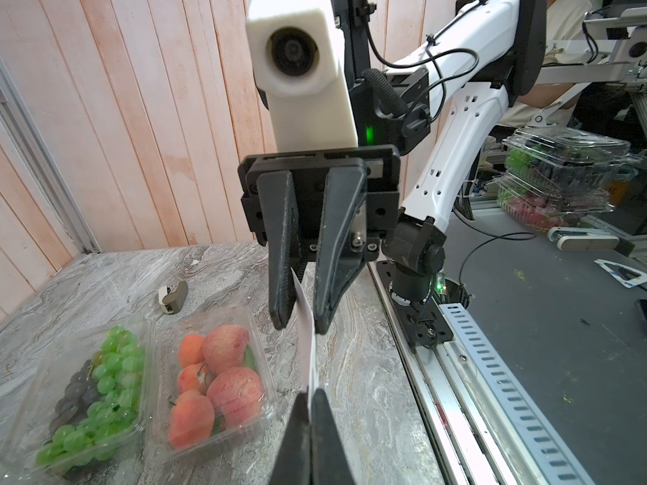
From the look of it, the spot at <614, 258> is fifty-five centimetres from the camera.
Going straight from the spot at <614, 258> to the spot at <246, 88> covers eighty-one centimetres.
Between the spot at <274, 360> and the spot at <160, 349>, the distance is fifteen centimetres.
In this image, the depth of the spot at <124, 260> is roughly sixty-two centimetres.
In the comparison between the spot at <160, 349> and the spot at <246, 88>, the closer to the camera is the spot at <160, 349>.
Of the spot at <265, 185> and the spot at <386, 400>, the one nearer the lens is the spot at <265, 185>.
The depth at the spot at <274, 360> is thirty-nine centimetres.
